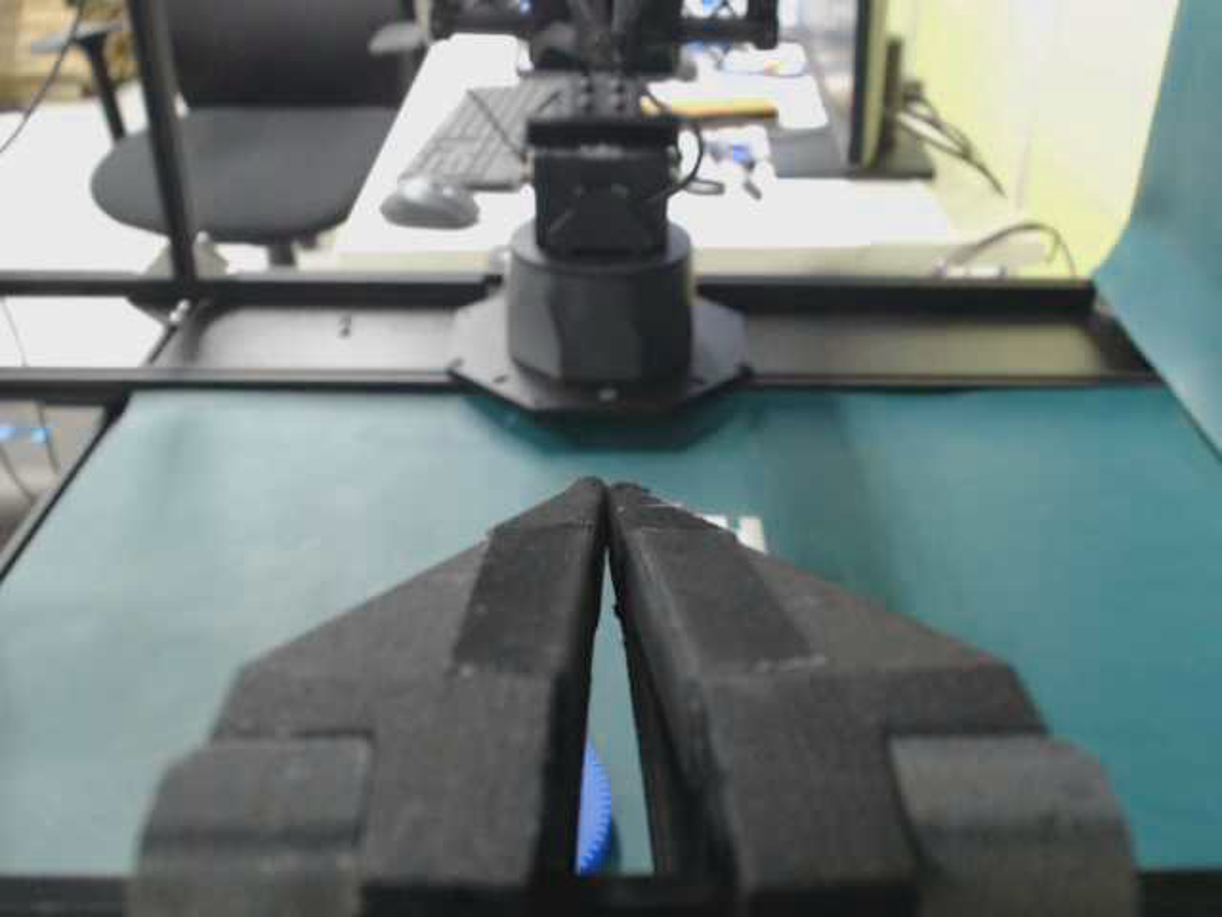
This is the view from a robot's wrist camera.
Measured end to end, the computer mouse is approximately 7.7 cm.
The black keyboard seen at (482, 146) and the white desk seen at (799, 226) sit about 36.9 cm from each other.
